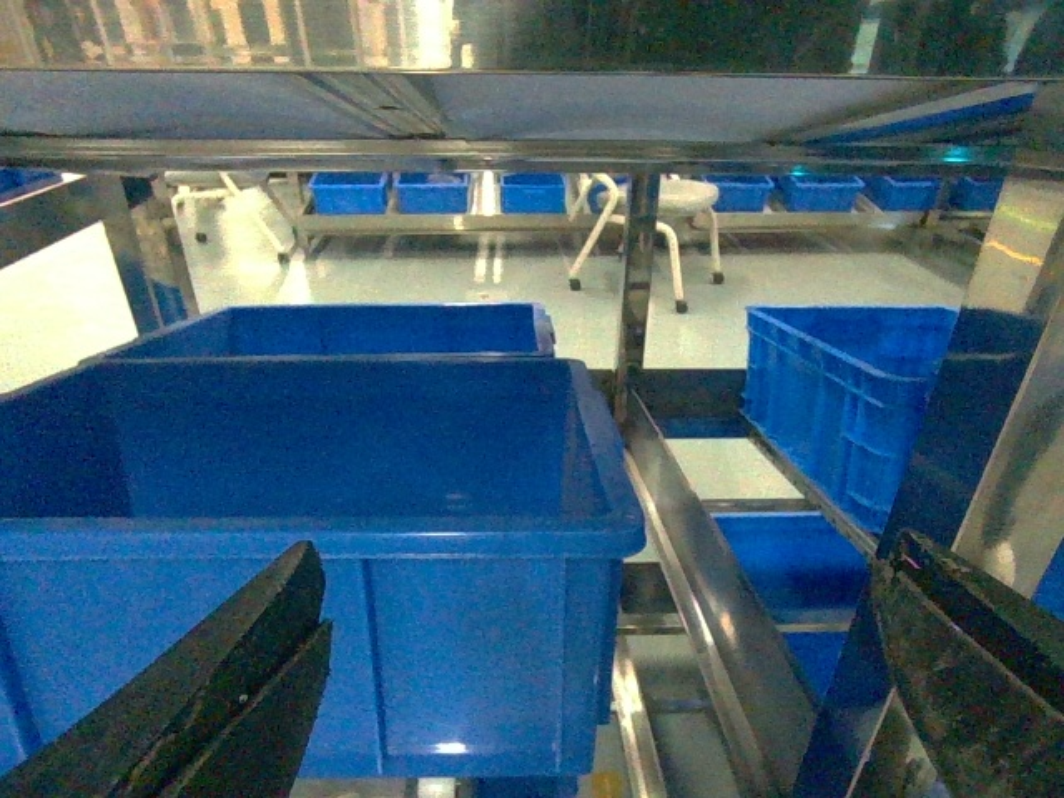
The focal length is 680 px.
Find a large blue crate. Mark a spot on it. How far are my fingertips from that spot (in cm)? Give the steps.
Where the fingertips would meet: at (605, 567), depth ≈ 10.0 cm
Large blue crate: at (507, 328), depth ≈ 97.7 cm
Forward = object depth - fingertip depth = 97.7 - 10.0 = 87.7 cm
Right of the fingertips ≈ -6.6 cm
Down from the fingertips ≈ -14.9 cm
Straight-line distance = sqrt(forward^2 + right^2 + down^2) = sqrt(87.7^2 + (-6.6)^2 + (-14.9)^2) = 89.2 cm
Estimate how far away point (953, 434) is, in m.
0.224
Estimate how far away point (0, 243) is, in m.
0.714
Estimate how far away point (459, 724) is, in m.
0.370
